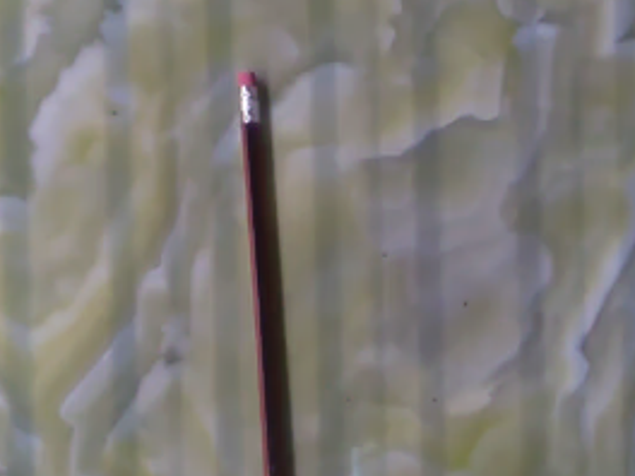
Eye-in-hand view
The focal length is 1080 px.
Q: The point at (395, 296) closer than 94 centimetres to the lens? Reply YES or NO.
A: YES
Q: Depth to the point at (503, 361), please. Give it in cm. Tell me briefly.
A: About 42.0 centimetres.
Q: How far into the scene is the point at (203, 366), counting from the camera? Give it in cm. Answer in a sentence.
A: It's 43.1 centimetres away.
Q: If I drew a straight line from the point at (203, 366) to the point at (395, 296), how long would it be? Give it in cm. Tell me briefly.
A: Straight line: 8.0 centimetres.
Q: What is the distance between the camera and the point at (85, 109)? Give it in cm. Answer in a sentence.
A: The camera is 43.8 centimetres from the point at (85, 109).
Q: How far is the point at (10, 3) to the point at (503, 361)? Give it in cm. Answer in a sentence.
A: I get 23.7 centimetres.
